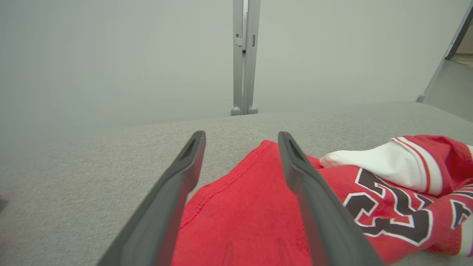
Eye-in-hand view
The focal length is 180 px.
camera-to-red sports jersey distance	195 millimetres
